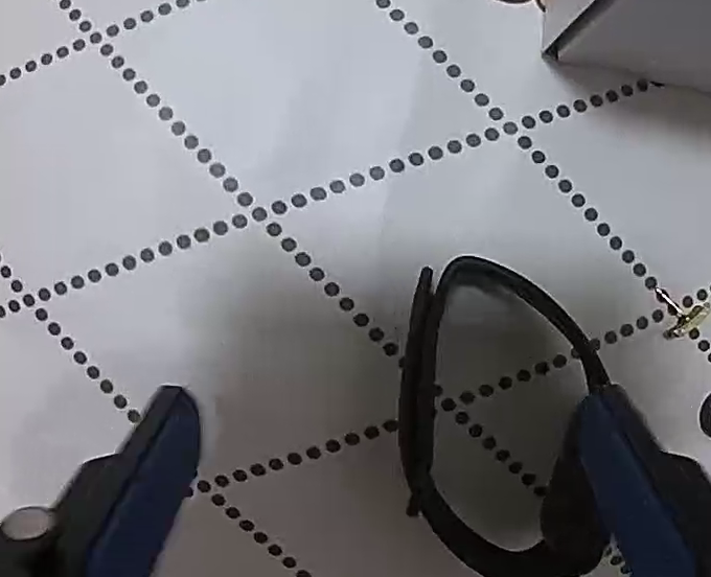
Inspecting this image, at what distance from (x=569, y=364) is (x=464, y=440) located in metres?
0.03

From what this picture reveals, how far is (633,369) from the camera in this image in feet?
0.50

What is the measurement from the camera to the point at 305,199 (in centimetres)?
14.8

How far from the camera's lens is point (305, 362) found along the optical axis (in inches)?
5.93

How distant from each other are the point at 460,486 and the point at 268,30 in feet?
0.40

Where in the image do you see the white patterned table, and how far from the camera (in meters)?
(68, 191), 0.147 meters

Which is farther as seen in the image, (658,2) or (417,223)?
(417,223)

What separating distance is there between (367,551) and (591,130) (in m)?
0.12

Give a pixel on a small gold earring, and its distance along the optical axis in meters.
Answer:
(685, 319), 0.153 meters

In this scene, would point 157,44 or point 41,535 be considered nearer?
point 41,535

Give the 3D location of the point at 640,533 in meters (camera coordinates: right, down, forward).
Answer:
(0.039, 0.035, 0.079)

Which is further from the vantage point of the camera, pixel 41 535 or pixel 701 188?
pixel 701 188

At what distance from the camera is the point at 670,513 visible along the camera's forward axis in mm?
73

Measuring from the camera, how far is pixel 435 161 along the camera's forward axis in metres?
0.15

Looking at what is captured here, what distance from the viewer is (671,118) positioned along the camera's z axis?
0.15m

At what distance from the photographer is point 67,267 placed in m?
0.15

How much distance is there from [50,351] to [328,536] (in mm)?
83

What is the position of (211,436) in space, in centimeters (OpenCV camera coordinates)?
(-3.5, 3.6, 15.1)

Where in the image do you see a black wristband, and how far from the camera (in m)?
(491, 421), 0.153 m

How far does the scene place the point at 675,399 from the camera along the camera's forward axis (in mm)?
154
